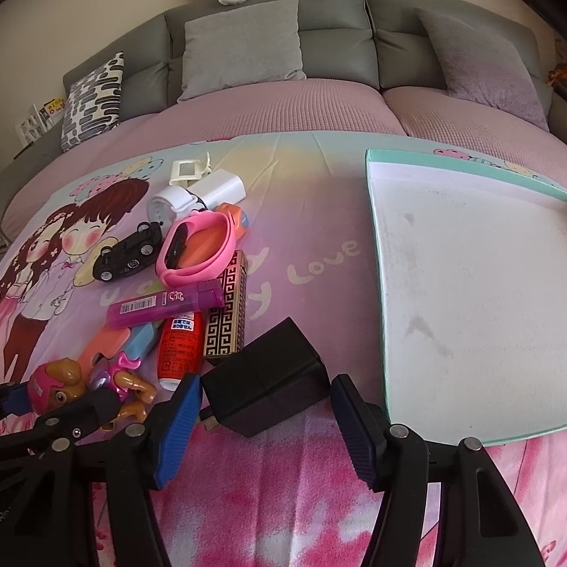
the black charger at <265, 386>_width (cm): 5.0
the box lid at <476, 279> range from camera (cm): 14.2
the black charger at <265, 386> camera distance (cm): 10.4
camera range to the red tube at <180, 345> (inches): 6.0
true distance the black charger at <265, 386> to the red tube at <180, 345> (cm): 7.0
